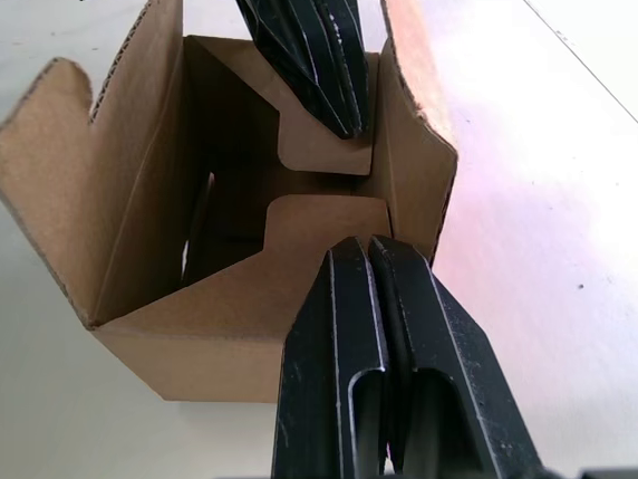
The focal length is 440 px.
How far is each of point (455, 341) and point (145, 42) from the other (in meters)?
0.100

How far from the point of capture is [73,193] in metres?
0.077

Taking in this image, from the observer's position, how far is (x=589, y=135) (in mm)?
196

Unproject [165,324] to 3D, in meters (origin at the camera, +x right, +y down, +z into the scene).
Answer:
(-0.033, 0.018, 0.094)

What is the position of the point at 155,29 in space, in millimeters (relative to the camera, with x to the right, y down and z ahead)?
(-43, -55, 114)

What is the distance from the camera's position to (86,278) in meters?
0.087

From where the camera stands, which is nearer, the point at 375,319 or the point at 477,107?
the point at 375,319

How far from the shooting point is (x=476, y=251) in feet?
0.542

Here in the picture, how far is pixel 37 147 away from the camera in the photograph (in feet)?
0.215

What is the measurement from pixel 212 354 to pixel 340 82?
7.6cm

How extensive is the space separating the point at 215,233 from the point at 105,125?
0.077 m

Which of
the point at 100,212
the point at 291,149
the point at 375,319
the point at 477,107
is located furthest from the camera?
the point at 477,107

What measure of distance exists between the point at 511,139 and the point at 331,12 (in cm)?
12.0

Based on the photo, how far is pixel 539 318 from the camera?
0.491 feet

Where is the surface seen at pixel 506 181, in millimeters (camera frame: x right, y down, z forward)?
(81, -25, 183)

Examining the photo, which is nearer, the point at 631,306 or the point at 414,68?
the point at 414,68

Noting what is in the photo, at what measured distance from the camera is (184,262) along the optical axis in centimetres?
15.3

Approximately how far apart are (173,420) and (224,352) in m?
0.047

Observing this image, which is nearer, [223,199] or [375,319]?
[375,319]

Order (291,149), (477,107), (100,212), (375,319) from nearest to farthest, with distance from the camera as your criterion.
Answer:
(375,319) → (100,212) → (291,149) → (477,107)

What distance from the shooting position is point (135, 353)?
10.0 cm

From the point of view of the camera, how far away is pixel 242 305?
3.85 inches

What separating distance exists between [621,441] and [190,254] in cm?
15.0
